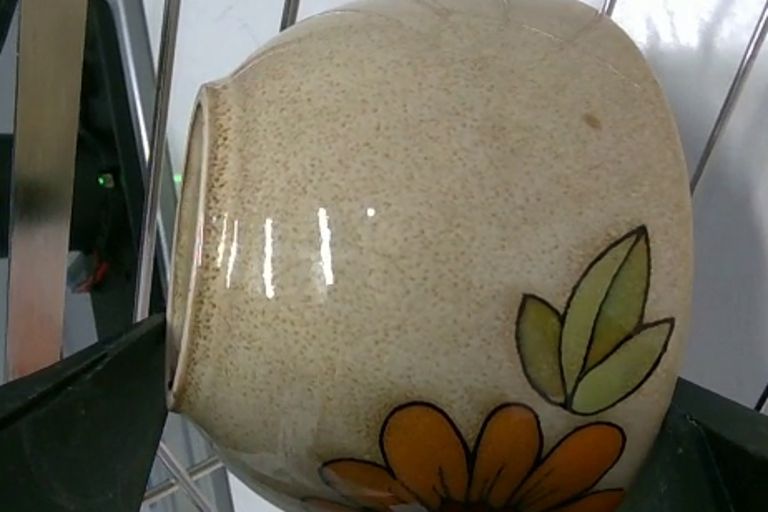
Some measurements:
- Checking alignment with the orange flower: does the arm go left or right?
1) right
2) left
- 1) right
